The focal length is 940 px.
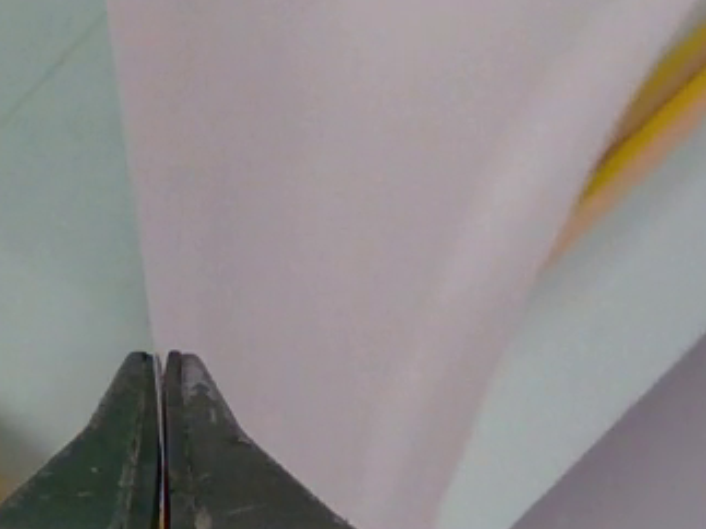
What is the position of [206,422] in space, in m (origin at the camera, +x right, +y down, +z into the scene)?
(-0.017, 0.018, 0.107)

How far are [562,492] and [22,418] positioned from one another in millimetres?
435

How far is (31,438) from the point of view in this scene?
0.274 metres

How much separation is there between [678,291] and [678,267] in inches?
0.81

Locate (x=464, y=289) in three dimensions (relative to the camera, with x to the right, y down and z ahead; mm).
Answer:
(41, 10, 379)

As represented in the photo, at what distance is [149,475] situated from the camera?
0.303 feet

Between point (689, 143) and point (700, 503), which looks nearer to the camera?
point (689, 143)

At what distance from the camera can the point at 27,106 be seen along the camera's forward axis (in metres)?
0.217

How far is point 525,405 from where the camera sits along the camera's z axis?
19.14 inches

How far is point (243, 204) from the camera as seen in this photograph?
0.283m

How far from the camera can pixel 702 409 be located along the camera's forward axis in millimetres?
633

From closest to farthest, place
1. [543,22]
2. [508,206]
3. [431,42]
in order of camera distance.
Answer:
[431,42], [543,22], [508,206]

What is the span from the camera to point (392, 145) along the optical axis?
0.312m

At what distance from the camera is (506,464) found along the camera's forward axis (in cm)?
50.6

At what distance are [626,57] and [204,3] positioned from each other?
0.636 feet

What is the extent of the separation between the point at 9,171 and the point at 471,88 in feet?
0.539

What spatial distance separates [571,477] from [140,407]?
55.8cm

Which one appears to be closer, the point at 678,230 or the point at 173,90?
the point at 173,90

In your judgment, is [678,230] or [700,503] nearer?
[678,230]

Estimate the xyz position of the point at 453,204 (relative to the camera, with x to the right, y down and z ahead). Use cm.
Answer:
(3.4, -2.2, 35.1)

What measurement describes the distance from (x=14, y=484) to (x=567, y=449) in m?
0.349

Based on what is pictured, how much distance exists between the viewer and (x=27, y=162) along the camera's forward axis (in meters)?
0.225

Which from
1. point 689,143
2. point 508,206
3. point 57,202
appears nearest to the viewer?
point 57,202
